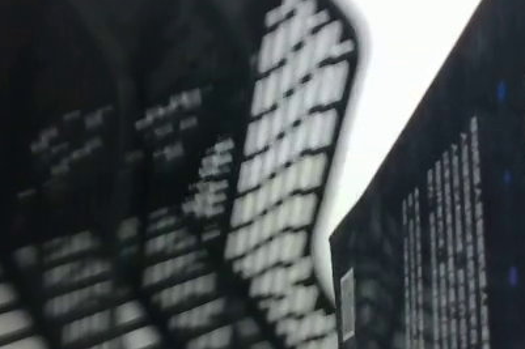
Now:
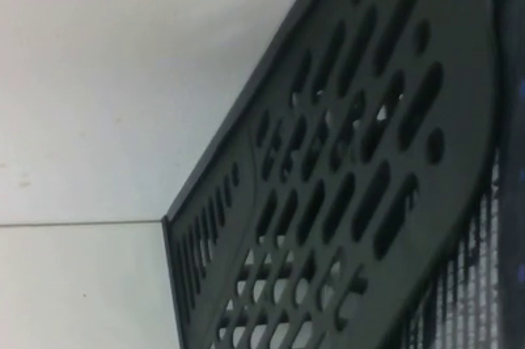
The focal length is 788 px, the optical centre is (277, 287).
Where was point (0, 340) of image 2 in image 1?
out of view
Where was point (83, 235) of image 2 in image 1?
out of view
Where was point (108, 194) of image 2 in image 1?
out of view
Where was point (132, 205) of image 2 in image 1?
out of view
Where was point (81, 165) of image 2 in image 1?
out of view
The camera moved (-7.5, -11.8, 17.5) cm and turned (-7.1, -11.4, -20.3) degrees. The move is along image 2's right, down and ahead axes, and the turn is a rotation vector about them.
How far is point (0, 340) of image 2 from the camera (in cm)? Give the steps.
Same point in image 1: out of view, so can't triangulate
Depth by eye ~ 40.2 cm
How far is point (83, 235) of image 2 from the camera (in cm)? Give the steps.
Same point in image 1: out of view, so can't triangulate
Depth by eye ~ 43.5 cm
